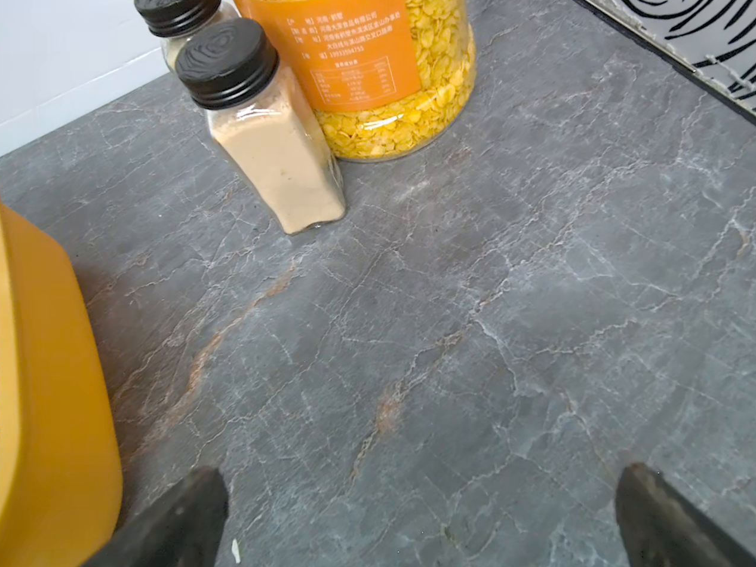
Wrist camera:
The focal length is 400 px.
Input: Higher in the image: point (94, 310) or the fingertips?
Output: Point (94, 310)
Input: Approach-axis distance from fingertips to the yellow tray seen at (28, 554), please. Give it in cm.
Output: Approx. 2.1 cm
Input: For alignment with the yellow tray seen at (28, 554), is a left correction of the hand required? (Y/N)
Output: Y
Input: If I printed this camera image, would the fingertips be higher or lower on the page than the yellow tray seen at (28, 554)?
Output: Higher
